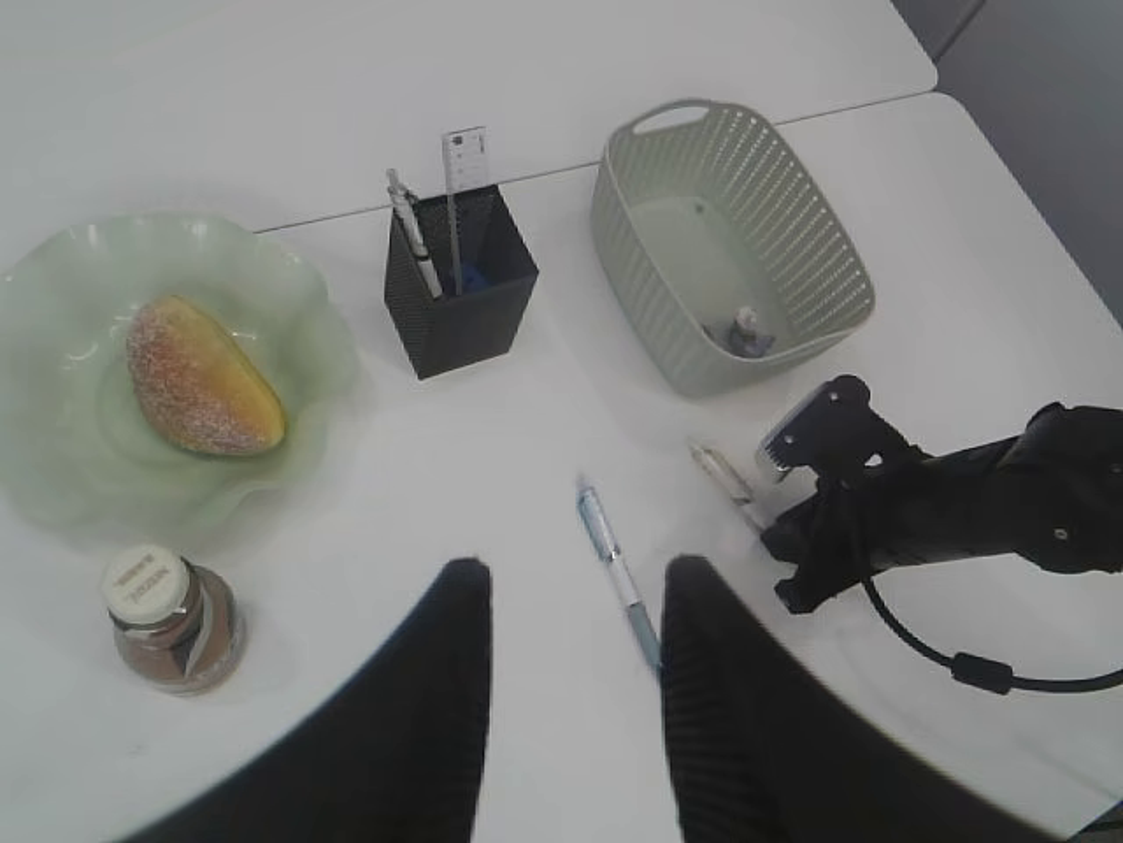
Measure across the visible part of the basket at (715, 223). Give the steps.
Actual size: about 17.7 cm
Edges: (618, 298), (815, 186)
Size in the image = sqrt((815 - 618)^2 + (298 - 186)^2) = 227 px
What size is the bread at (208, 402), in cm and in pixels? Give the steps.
Actual size: about 10.9 cm
Edges: (138, 313), (249, 454)
Size in the image = sqrt((249 - 138)^2 + (454 - 313)^2) = 179 px
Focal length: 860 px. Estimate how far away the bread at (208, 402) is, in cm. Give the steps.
Distance = focal length * actual size / size in the image = 860 * 10.9 / 179 = 52.4 cm
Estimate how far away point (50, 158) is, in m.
0.630
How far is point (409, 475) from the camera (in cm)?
58.7
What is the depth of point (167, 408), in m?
0.512
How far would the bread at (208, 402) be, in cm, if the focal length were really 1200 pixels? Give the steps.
Distance = focal length * actual size / size in the image = 1200 * 10.9 / 179 = 73.1 cm
